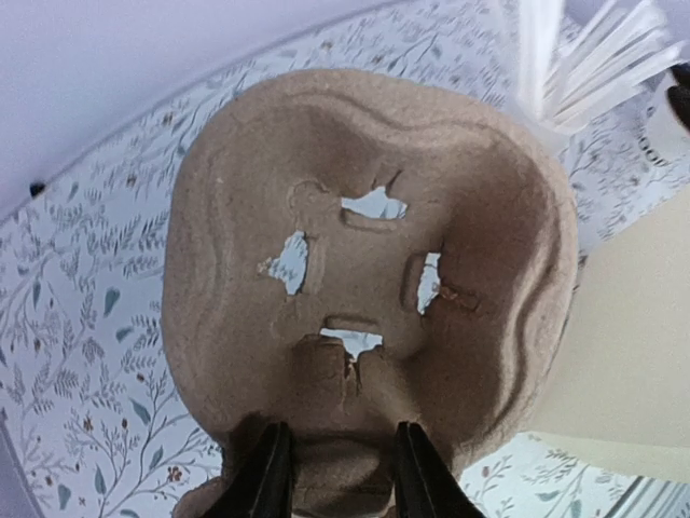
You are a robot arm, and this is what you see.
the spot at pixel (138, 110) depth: 41.6 cm
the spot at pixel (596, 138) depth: 41.3 cm
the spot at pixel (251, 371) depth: 9.8 cm
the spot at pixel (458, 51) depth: 45.9 cm
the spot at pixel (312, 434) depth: 9.4 cm
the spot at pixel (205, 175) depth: 8.1 cm
